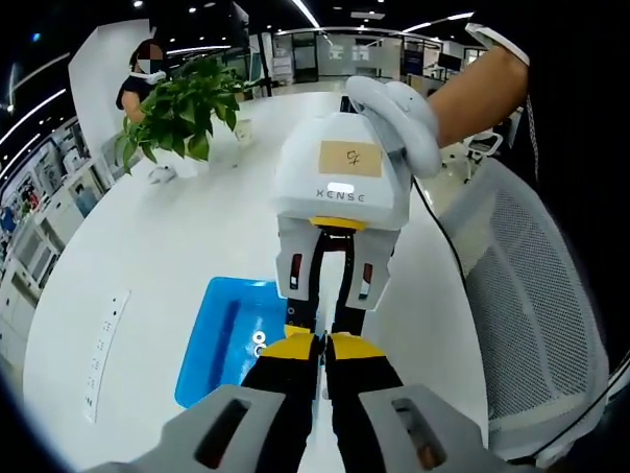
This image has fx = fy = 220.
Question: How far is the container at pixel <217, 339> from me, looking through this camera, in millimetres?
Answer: Approximately 239 mm.

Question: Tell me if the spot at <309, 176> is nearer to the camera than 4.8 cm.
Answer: Nope

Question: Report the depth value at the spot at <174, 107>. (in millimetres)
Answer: I'd estimate 363 mm.

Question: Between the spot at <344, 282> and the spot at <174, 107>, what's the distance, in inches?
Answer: Roughly 20 in in a straight line.

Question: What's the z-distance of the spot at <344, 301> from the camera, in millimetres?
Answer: The camera is 155 mm from the spot at <344, 301>.

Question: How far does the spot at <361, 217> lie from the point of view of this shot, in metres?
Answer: Approximately 0.09 m.

